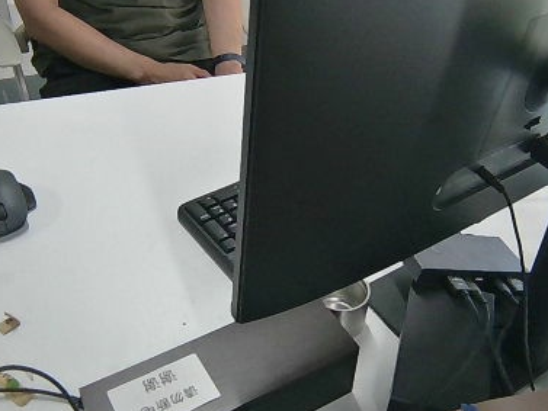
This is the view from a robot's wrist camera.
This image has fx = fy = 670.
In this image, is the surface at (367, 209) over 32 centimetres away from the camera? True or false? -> True.
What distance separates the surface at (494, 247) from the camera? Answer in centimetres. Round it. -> Somewhere near 73 centimetres.
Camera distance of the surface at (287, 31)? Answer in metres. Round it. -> The surface at (287, 31) sits about 0.35 metres away.
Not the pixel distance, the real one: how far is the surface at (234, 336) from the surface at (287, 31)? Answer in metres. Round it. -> That's roughly 0.32 metres.
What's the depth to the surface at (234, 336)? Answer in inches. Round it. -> Its depth is about 23 inches.
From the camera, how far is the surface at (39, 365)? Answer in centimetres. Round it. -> Depth: 64 centimetres.
